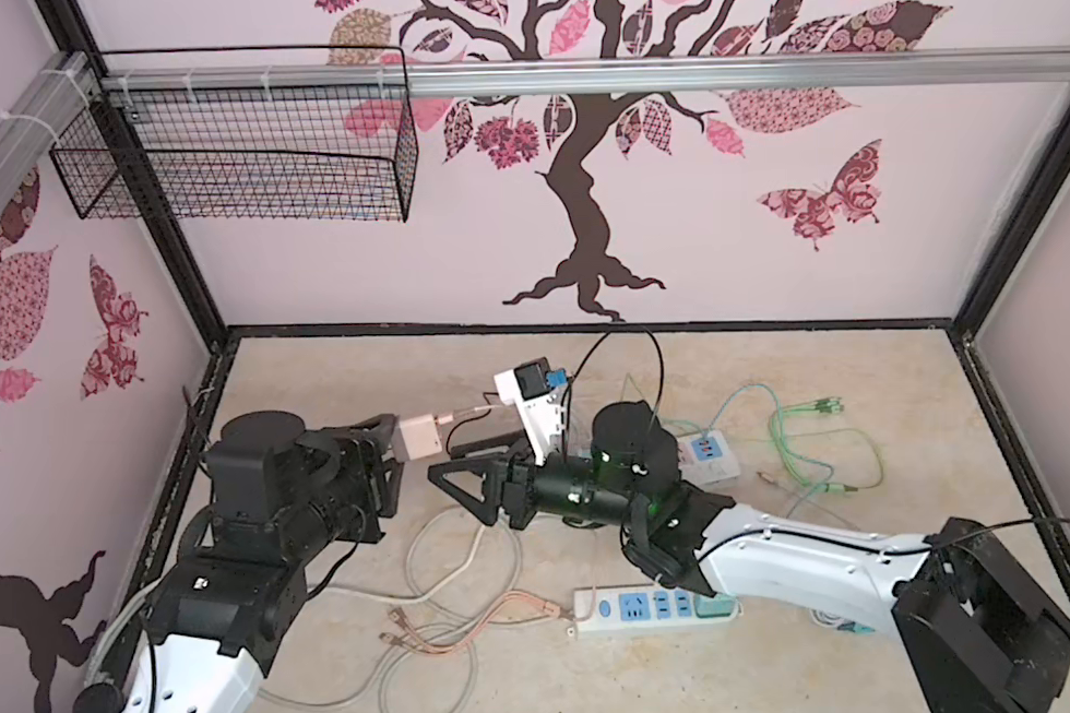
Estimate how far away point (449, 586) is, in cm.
95.5
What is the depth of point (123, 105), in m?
0.93
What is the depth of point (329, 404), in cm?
115.2
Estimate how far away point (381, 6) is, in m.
0.90
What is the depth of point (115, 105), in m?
0.93
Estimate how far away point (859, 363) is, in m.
1.19
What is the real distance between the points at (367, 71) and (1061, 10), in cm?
81.3
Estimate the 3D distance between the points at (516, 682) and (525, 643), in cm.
4.8
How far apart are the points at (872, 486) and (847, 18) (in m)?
0.58
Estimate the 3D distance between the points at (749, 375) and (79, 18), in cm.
95.1
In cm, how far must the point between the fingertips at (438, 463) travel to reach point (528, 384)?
12.6
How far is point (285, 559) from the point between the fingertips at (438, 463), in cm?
22.6
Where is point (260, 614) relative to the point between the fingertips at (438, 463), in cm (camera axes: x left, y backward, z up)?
7.7, 24.9, -7.8
